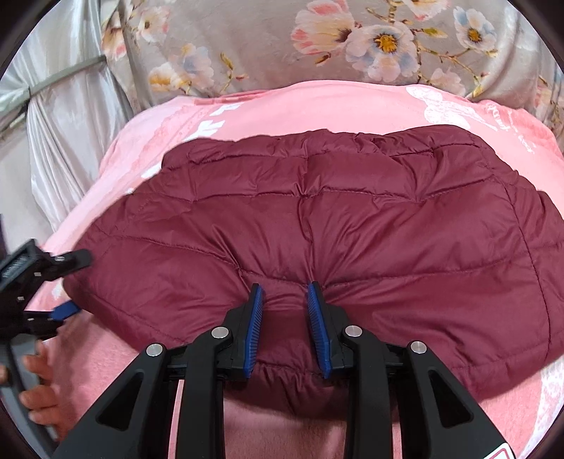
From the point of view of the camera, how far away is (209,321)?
111 mm

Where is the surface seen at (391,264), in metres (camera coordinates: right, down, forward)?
(0.060, 0.015, 0.111)

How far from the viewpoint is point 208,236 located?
5.75 inches

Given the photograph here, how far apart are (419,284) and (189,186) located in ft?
0.667

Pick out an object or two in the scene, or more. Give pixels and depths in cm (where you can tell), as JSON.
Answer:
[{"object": "grey floral sheet", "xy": [352, 39]}, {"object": "pink blanket", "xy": [317, 102], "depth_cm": 42.9}, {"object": "silver curtain", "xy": [63, 134]}, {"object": "maroon quilted puffer jacket", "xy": [352, 230], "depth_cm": 12.8}]

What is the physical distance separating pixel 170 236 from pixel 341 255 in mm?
125

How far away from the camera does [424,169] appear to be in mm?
147

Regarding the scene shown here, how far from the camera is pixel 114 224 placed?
0.180 m

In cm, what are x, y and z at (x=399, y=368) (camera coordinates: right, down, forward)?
(4.2, 4.8, 6.1)

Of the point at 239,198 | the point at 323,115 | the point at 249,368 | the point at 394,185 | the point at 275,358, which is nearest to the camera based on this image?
the point at 249,368

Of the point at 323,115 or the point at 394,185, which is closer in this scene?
the point at 394,185

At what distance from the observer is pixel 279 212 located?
0.149 metres

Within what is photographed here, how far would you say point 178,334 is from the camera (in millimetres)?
108

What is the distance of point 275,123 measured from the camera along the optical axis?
0.411m

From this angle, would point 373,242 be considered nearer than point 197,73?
Yes

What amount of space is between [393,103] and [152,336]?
54.8 centimetres

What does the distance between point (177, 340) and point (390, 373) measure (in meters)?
0.110

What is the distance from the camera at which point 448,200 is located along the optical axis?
0.403 ft
